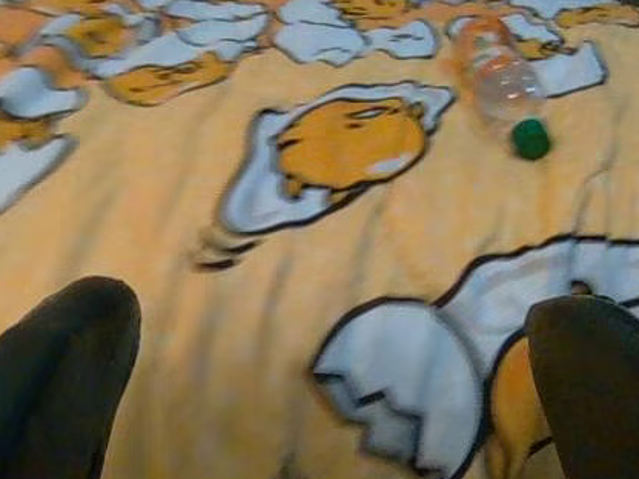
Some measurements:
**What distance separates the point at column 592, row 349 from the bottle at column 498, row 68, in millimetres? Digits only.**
497

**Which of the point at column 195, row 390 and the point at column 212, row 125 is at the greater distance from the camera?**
point at column 212, row 125

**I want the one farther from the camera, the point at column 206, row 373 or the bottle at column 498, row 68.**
bottle at column 498, row 68

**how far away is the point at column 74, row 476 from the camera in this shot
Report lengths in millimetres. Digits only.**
74

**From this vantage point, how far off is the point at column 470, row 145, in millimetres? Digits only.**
491

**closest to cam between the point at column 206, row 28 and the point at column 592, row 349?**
point at column 592, row 349

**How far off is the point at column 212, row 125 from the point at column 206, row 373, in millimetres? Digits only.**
231

